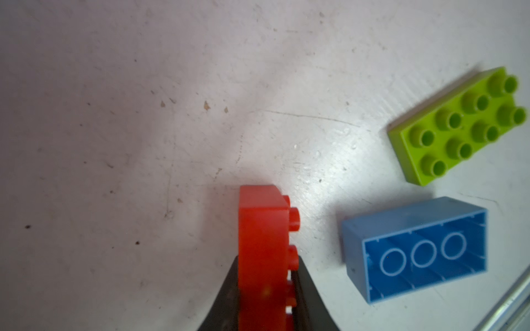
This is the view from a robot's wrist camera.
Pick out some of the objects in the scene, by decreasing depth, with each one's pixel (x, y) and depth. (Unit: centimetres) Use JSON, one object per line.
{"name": "green toy brick", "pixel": [446, 133], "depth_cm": 9.6}
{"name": "blue toy brick", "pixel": [390, 253], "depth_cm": 9.2}

